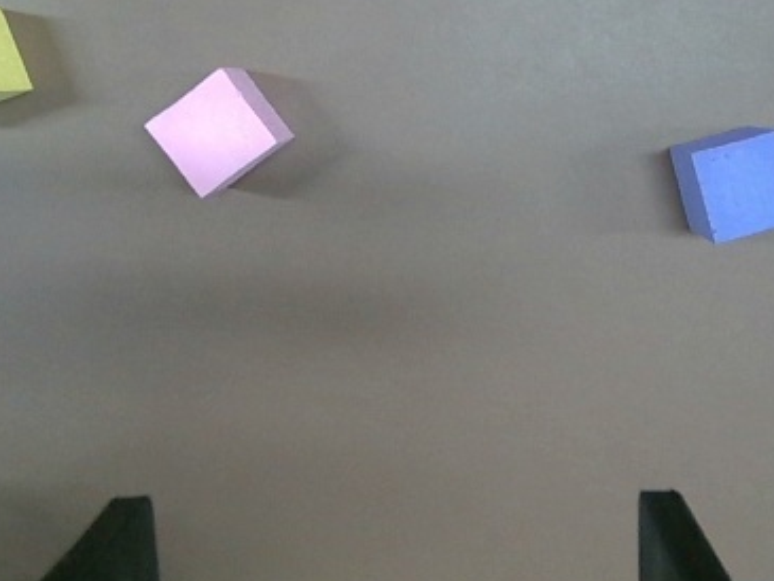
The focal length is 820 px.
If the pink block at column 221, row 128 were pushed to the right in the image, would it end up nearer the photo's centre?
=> yes
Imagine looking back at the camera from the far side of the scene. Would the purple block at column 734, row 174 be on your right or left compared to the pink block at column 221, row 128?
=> left
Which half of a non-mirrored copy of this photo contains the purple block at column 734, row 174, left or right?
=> right
